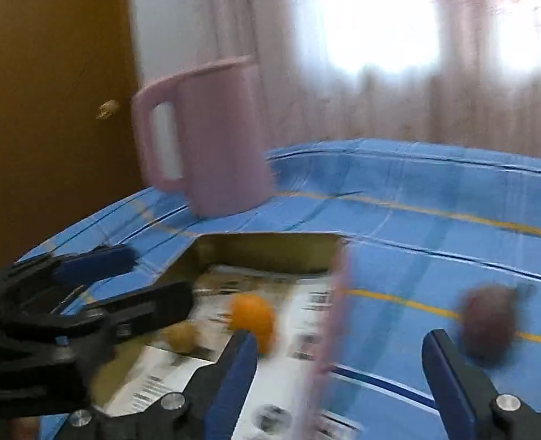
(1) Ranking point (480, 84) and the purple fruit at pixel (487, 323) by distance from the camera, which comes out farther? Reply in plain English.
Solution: Between point (480, 84) and the purple fruit at pixel (487, 323), the greater distance from the camera belongs to point (480, 84).
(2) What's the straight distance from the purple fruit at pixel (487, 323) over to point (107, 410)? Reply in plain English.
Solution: The 3D distance between the purple fruit at pixel (487, 323) and point (107, 410) comes to 262 mm.
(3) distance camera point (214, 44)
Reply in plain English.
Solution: The distance between the lens and point (214, 44) is 925 mm.
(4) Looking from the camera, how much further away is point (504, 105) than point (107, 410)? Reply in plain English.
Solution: Subtracting the depth of point (107, 410) from that of point (504, 105) gives 1094 mm.
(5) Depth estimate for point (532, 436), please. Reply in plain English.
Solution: The distance from the camera to point (532, 436) is 44 mm.
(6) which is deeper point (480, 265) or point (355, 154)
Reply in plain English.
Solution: Comparing point (480, 265) with point (355, 154), the object at greater depth is point (355, 154).
